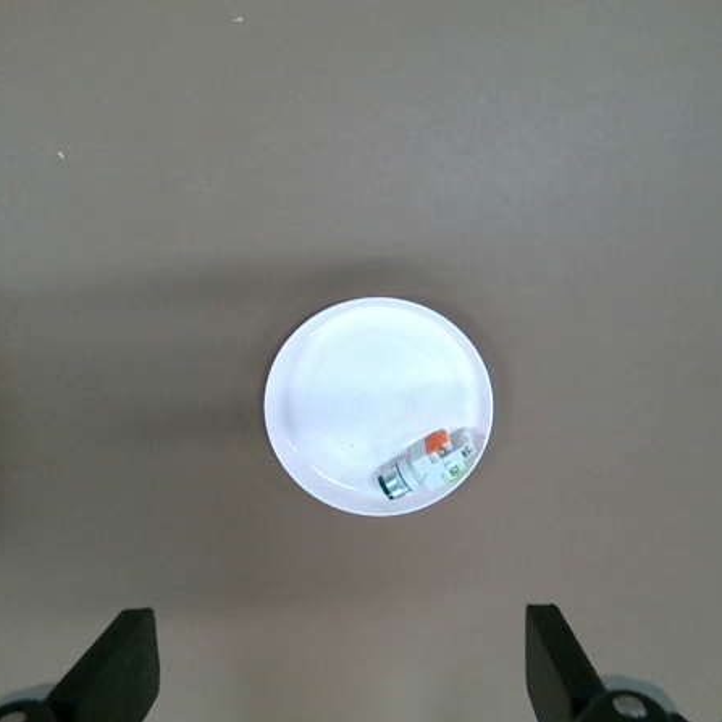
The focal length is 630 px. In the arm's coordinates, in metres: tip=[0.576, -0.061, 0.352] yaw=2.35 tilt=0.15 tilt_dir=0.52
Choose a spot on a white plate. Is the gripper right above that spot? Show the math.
White plate: at (377, 372)
Where the gripper would land: (381, 350)
Offset right in the image ≈ -0.003 m
Offset up in the image ≈ -0.018 m
Image right, in the arm's axes = (cos(yaw), sin(yaw)) = (cos(2.35), sin(2.35)) = (-0.703, 0.711)
Image up, in the arm's axes = (-sin(yaw), cos(yaw)) = (-0.711, -0.703)
Move = offset right × image right + offset up × image up = -0.003 × (-0.703, 0.711) + (-0.018) × (-0.711, -0.703) = (0.015, 0.011) m
Target = tip + move = (0.576, -0.061) + (0.015, 0.011) = (0.591, -0.050) m
Distance to move = √(0.015² + 0.011²) = 0.019 m
Lined up (within 0.02 m)? 0.019 < 0.02, so yes
